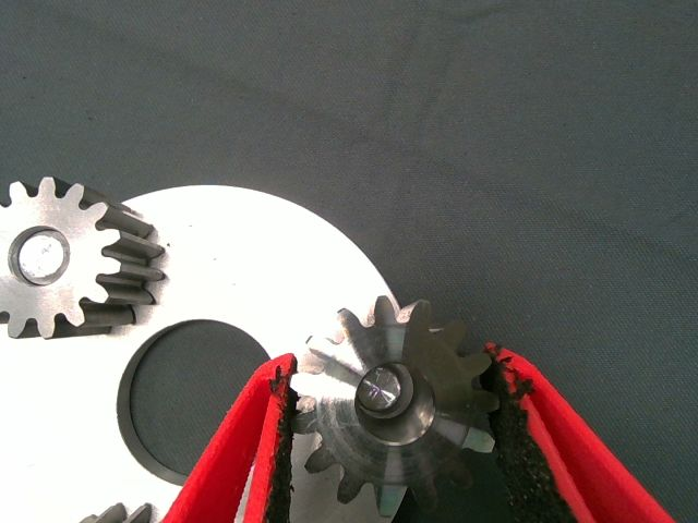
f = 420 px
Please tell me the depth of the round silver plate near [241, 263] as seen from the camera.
Close to 13.6 cm.
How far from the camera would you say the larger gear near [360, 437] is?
Depth: 7.8 cm.
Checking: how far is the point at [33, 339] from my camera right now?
Around 12.8 cm.
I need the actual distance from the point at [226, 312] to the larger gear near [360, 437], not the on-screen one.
It comes to 7.2 cm.
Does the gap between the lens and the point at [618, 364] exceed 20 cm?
No.
